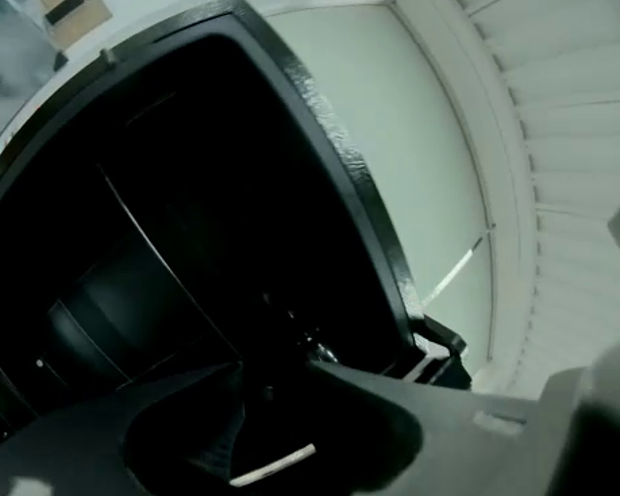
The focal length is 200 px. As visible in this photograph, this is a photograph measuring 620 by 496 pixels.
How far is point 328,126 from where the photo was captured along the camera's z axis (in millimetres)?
122

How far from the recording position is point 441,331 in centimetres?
17.8

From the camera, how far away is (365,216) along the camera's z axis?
13.9cm

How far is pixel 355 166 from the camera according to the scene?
0.132 meters

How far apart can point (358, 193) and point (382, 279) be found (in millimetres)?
65

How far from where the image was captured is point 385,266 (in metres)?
0.151

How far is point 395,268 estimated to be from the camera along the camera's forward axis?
0.155 metres

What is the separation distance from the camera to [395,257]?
0.153 meters

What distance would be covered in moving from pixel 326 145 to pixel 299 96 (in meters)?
0.035

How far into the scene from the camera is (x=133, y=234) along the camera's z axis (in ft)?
0.973

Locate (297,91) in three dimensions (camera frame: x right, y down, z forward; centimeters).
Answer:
(-0.4, -9.8, 11.2)

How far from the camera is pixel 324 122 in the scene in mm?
121

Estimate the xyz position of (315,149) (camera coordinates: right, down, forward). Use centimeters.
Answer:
(0.5, -6.2, 12.3)

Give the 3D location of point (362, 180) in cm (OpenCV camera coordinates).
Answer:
(3.6, -4.5, 13.5)
